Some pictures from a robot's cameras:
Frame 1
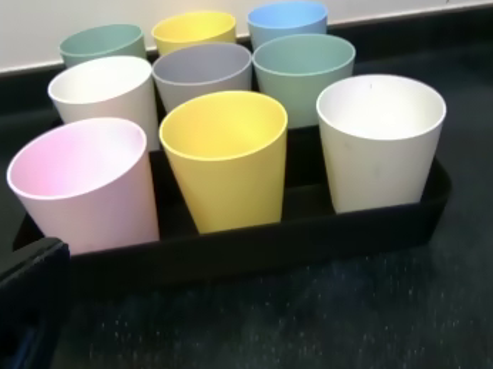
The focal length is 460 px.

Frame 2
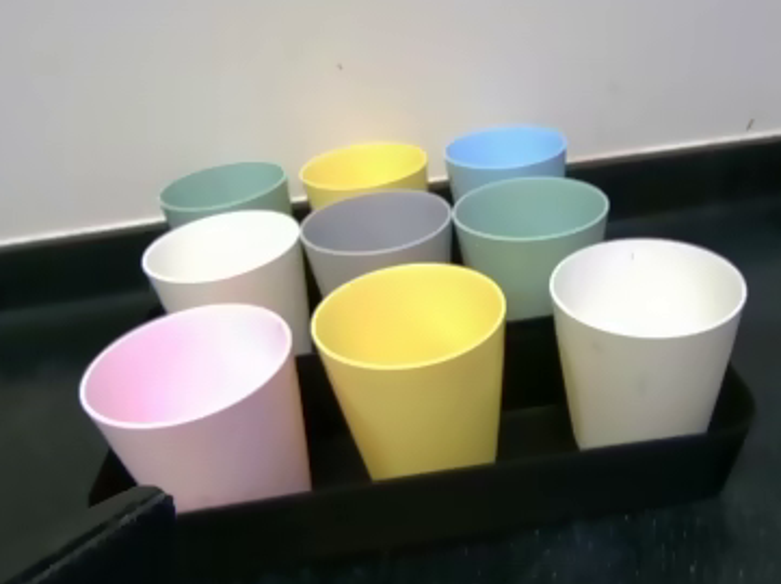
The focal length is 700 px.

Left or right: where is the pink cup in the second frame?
Left
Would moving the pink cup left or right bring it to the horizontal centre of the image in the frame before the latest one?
Right
